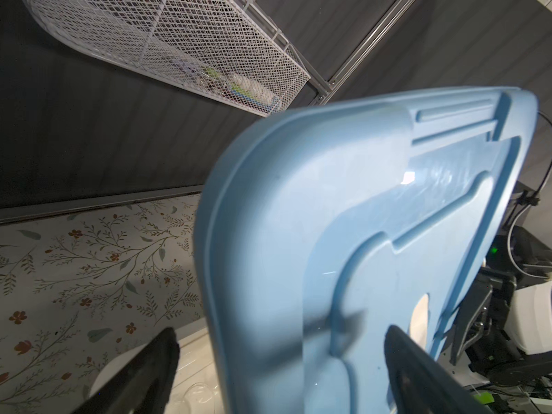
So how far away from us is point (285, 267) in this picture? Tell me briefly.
The camera depth at point (285, 267) is 0.064 metres.
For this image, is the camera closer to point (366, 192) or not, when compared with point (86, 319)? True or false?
True.
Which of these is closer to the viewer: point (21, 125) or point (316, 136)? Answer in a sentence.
Between point (21, 125) and point (316, 136), the one more in the foreground is point (316, 136).
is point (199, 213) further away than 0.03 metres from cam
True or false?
True.
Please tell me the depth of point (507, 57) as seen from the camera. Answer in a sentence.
The estimated depth of point (507, 57) from the camera is 0.609 metres.
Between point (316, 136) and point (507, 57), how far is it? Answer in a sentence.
A string stretched from point (507, 57) to point (316, 136) would measure 0.893 metres.
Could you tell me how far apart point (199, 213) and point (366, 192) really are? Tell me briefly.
Straight-line distance, point (199, 213) to point (366, 192): 0.054 metres.
